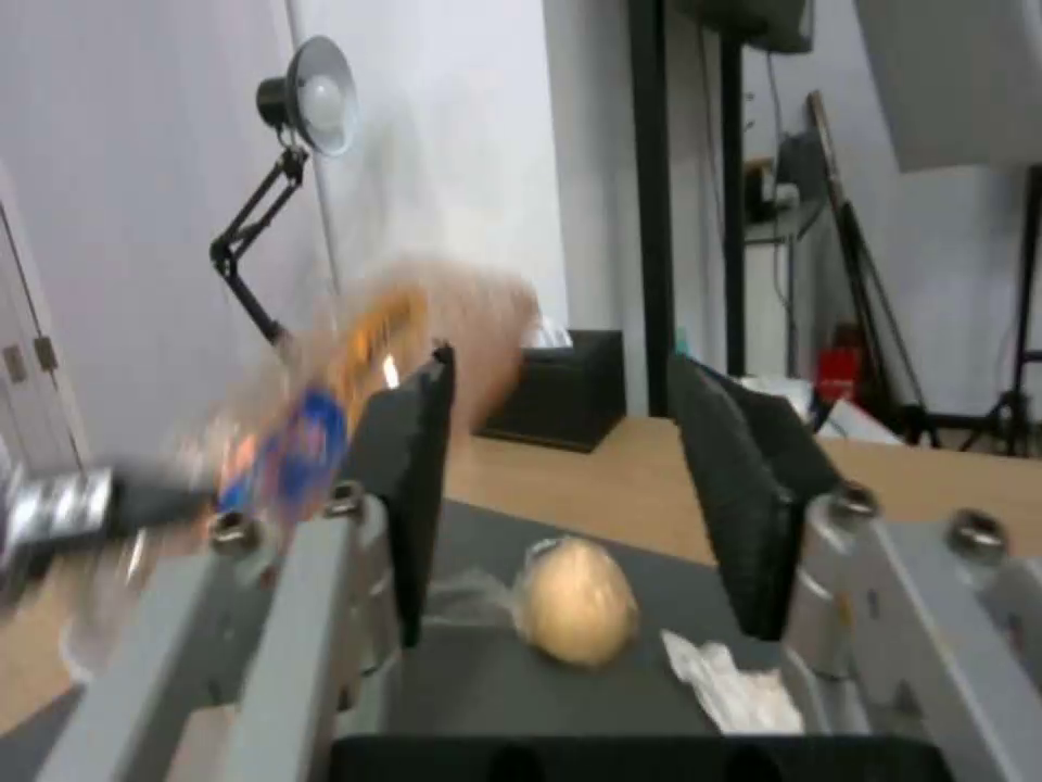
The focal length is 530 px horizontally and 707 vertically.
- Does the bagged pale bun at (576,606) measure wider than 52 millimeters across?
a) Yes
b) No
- a) Yes
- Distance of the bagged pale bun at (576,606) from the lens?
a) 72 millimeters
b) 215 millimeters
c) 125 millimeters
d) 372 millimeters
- d) 372 millimeters
